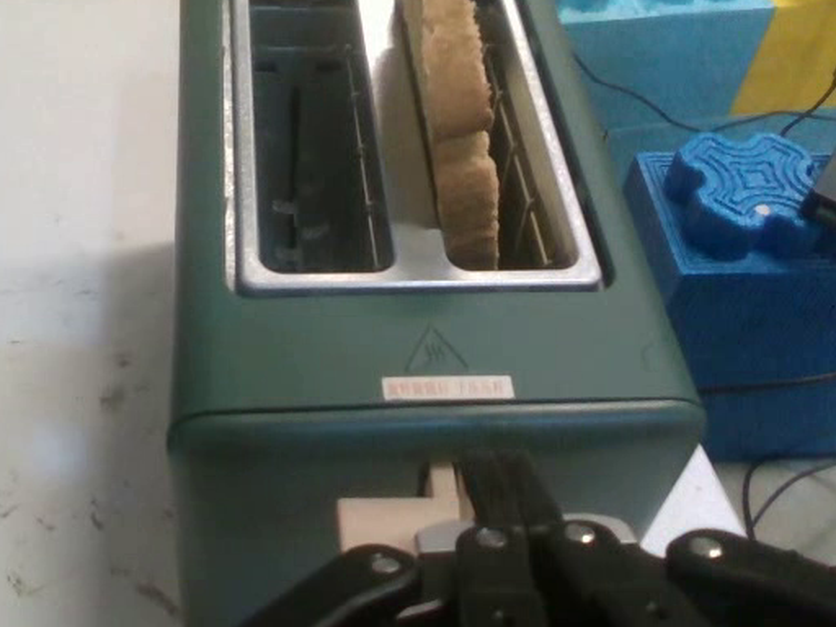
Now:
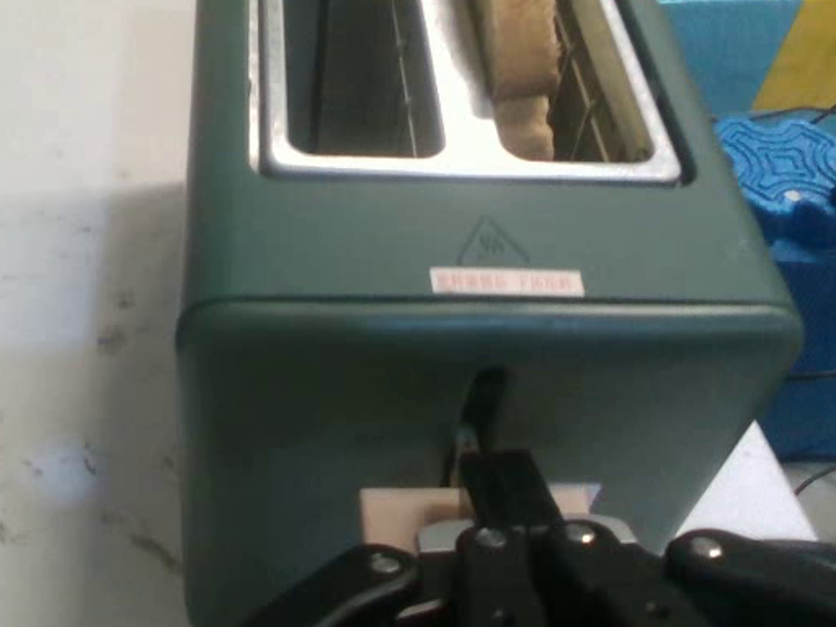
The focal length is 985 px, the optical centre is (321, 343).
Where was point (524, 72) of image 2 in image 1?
[464, 191]
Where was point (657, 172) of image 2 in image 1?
[581, 276]
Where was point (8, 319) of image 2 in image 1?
[18, 382]
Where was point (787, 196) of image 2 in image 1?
[758, 211]
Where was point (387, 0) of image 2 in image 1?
[350, 101]
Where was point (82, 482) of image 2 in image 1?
[90, 536]
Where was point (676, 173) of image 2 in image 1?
[598, 277]
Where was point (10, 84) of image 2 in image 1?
[10, 151]
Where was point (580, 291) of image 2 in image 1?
[510, 394]
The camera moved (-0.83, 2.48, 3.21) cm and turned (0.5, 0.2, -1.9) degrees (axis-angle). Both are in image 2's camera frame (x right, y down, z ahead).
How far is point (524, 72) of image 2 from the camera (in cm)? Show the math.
In image 1: (464, 191)
Lens distortion: small
Without the rotation = (464, 191) rotated by (-0.5, -0.2, 1.9) degrees = (465, 205)
Disparity in y = 205 - 72 = 133 px
Pixels from centre = 205 - 343 = -138 px
Depth = (focal length × move down - pixels from centre × move ahead) / disparity = (985 × 2.48 - (-138) × 3.21) / 133 = (2442.8 - (-442.98)) / 133 = 2885.78 / 133 = 21.7 cm
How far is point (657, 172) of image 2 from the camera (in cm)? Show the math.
In image 1: (581, 276)
Lens distortion: small
Without the rotation = (581, 276) rotated by (-0.5, -0.2, 1.9) degrees = (579, 293)
Disparity in y = 293 - 172 = 121 px
Pixels from centre = 293 - 343 = -50 px
Depth = (focal length × move down - pixels from centre × move ahead) / disparity = (985 × 2.48 - (-50) × 3.21) / 121 = (2442.8 - (-160.5)) / 121 = 2603.3 / 121 = 21.5 cm
